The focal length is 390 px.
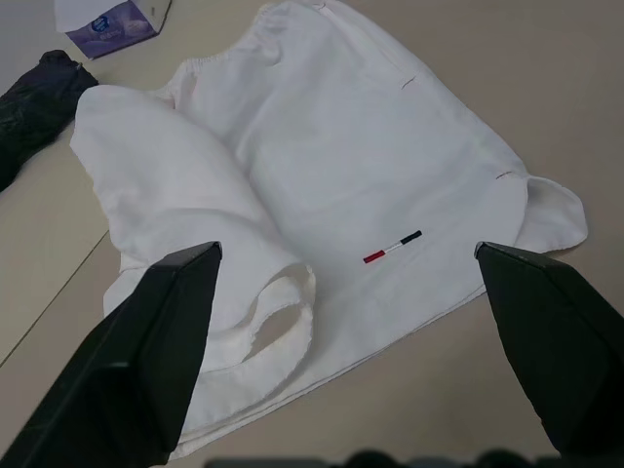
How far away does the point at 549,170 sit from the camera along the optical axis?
20.4 cm

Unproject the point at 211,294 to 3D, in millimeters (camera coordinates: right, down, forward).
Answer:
(-25, 15, 96)

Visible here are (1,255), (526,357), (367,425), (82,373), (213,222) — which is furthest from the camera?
(1,255)

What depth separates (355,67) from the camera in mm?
305

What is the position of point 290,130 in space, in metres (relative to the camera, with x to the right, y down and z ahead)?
(-0.017, -0.082, 0.297)

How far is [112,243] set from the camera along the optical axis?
0.292 m

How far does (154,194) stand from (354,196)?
16.2 cm

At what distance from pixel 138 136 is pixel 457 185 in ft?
0.822

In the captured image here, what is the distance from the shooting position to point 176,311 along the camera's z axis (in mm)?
72

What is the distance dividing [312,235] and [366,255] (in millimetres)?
39

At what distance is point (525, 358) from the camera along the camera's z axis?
0.268 feet

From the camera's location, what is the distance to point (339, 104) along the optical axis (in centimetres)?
29.1

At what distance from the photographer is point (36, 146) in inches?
17.51

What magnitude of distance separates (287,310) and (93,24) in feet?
1.618

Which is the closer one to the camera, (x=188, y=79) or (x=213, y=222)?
(x=213, y=222)

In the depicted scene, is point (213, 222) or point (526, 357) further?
point (213, 222)

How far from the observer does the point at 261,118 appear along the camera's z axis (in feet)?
1.039

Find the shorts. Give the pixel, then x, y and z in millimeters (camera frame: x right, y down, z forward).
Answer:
(322, 185), at (7, -33, 258)
